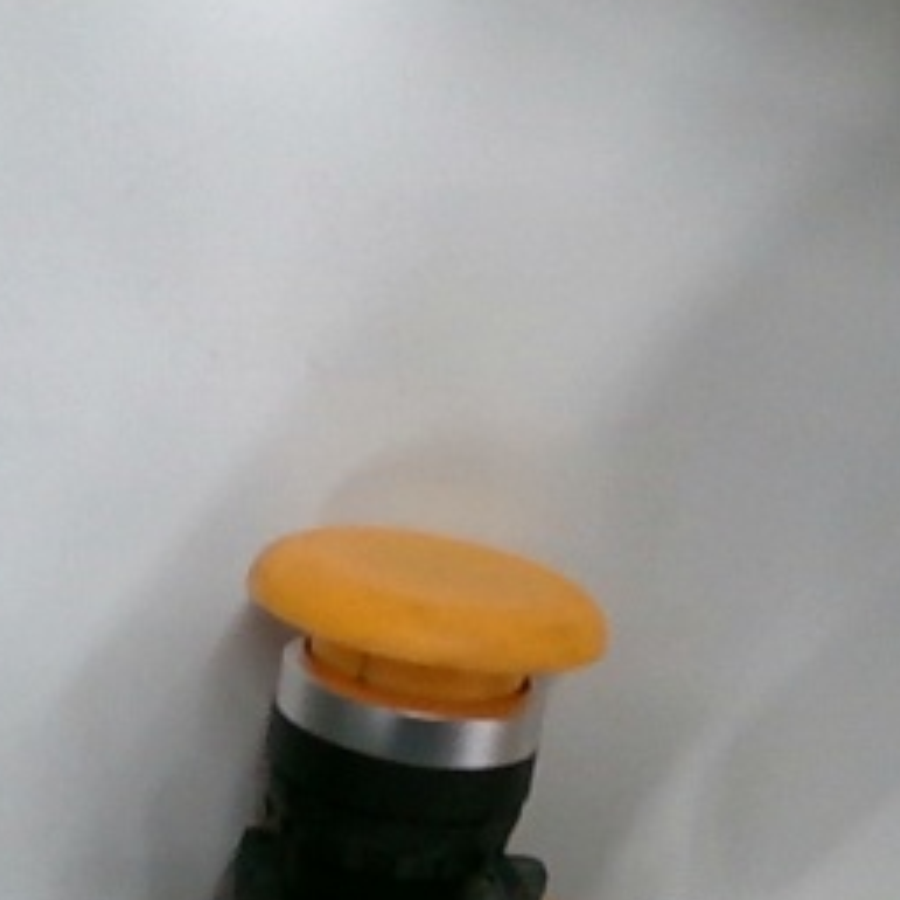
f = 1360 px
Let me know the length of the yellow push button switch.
approximately 0.036 metres
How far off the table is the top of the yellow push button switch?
approximately 0.248 metres
